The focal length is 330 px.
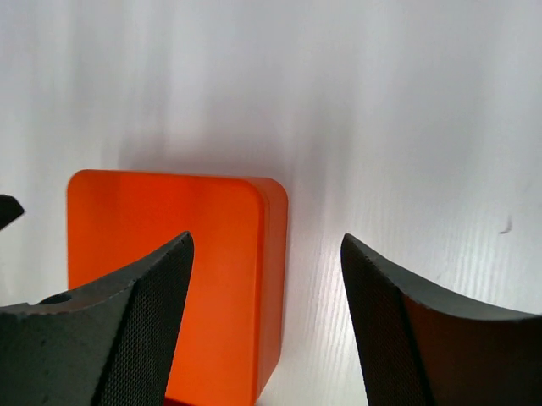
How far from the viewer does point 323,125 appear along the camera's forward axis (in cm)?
26.9

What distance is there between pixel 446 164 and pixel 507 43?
90 mm

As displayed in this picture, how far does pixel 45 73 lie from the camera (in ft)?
1.17

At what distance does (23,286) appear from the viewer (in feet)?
1.30

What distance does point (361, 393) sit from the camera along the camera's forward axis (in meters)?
0.28

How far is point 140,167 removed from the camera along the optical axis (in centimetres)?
32.8

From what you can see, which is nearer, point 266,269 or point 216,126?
point 266,269

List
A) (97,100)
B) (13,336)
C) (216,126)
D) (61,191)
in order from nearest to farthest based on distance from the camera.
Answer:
1. (13,336)
2. (216,126)
3. (97,100)
4. (61,191)

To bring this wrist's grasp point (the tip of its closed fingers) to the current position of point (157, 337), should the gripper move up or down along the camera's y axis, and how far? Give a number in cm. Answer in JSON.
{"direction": "down", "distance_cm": 2.5}

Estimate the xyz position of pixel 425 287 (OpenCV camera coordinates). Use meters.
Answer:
(0.042, 0.023, 0.089)

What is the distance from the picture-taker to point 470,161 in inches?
9.40

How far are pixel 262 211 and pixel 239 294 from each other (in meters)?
0.06

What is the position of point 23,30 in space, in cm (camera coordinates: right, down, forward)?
(-27.2, -18.9, 35.9)

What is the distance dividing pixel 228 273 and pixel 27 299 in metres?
0.32

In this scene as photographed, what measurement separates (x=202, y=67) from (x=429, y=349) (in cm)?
29.2

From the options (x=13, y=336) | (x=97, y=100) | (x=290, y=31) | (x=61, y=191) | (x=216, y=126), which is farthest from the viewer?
(x=61, y=191)

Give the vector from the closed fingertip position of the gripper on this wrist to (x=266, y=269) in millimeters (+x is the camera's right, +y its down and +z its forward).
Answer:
(-1, 30, 87)

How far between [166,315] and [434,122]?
226mm

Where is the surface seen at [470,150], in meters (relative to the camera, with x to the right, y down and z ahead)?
(0.144, -0.037, 0.238)

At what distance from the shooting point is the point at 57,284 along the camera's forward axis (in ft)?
1.24

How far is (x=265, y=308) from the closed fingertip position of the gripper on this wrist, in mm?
112

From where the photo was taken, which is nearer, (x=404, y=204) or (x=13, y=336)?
(x=13, y=336)

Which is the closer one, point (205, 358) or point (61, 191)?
point (205, 358)

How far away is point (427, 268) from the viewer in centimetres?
25.4

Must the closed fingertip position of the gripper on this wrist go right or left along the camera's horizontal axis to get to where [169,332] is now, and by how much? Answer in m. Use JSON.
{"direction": "left", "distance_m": 0.034}

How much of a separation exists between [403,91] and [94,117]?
29.7cm

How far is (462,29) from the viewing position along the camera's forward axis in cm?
23.4
